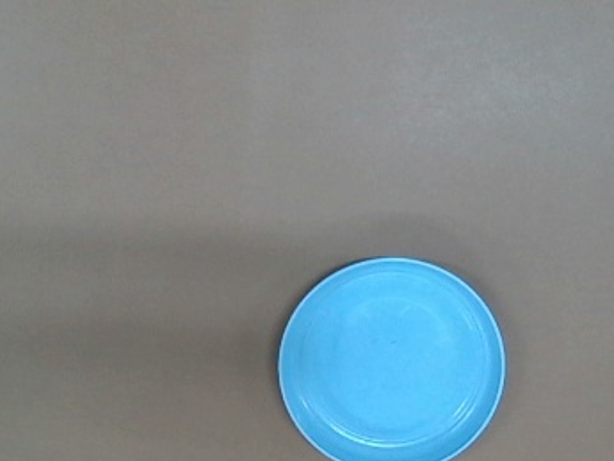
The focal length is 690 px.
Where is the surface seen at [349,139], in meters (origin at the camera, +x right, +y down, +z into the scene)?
(0.037, -0.078, 0.595)

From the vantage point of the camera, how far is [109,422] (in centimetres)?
64.0

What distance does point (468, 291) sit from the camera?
1.906 feet

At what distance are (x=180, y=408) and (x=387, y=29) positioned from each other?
383 millimetres

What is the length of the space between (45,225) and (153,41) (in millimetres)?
187

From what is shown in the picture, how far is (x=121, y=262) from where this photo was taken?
2.037 ft

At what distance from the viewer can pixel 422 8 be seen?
579mm

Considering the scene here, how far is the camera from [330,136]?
23.47 inches

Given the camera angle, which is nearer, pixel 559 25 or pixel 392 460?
pixel 559 25

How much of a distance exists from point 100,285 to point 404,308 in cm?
27.2

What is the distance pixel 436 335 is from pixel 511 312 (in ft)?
0.229

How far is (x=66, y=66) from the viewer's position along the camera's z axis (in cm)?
60.4

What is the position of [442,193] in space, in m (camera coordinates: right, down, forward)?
(0.118, -0.032, 0.596)

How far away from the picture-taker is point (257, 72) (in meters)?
0.594

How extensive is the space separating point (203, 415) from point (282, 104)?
11.42 inches

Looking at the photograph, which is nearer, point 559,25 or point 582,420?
point 559,25

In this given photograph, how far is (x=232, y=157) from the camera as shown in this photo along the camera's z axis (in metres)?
0.604

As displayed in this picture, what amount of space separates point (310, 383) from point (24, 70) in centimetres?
36.8

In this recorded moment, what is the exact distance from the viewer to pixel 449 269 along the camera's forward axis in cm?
60.3

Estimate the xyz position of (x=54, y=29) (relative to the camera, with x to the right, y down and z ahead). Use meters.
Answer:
(-0.213, -0.170, 0.601)
